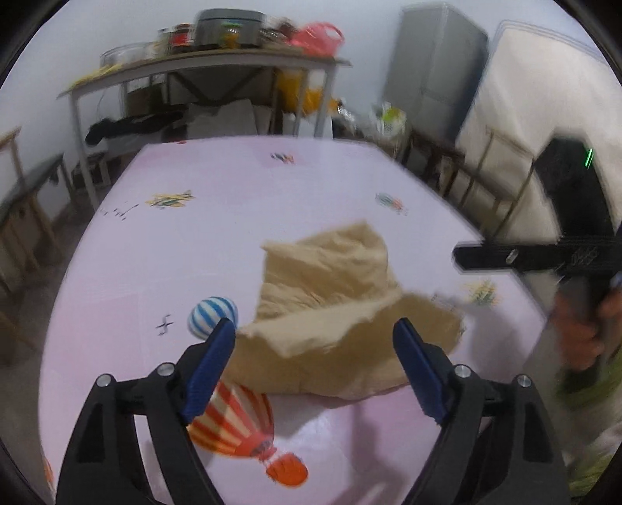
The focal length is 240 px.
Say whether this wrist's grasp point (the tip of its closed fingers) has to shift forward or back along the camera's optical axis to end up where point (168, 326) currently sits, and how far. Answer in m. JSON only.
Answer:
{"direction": "forward", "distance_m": 0.026}

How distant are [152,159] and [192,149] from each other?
90 millimetres

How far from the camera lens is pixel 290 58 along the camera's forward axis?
0.618 m

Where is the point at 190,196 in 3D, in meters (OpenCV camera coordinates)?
(-0.164, -0.089, 0.290)

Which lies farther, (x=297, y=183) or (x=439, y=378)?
(x=297, y=183)

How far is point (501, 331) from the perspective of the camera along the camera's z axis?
0.199 m

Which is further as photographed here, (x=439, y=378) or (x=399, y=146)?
(x=399, y=146)

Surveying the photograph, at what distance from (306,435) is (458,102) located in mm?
2266

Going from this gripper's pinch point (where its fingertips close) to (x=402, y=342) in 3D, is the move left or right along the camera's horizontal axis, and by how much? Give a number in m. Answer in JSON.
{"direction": "right", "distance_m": 0.042}

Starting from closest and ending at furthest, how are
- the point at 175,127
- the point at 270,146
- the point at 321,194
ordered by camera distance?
the point at 321,194 < the point at 270,146 < the point at 175,127

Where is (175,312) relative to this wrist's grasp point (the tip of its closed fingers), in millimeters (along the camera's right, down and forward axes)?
(-107, 6, 36)

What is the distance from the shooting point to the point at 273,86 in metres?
1.308

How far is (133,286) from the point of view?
6.87 inches

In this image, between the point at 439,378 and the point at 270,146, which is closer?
the point at 439,378

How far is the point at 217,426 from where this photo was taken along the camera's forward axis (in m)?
0.114

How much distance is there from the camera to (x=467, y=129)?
4.583 ft

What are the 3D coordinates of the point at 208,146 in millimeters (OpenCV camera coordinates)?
(-219, -248, 438)

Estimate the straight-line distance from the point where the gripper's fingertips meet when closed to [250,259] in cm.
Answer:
11.5

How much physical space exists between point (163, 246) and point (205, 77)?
175.0cm

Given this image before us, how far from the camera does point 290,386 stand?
0.127 metres

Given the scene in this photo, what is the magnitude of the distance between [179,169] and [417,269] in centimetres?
40.0

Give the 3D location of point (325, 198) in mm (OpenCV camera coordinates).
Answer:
(22, -90, 330)

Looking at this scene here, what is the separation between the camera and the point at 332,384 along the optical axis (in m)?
0.126

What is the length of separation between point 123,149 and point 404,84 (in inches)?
81.56

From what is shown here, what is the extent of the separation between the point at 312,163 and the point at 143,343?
397 mm

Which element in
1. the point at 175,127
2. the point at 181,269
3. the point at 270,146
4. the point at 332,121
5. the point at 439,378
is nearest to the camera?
the point at 439,378

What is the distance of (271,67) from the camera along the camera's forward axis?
4.086 ft
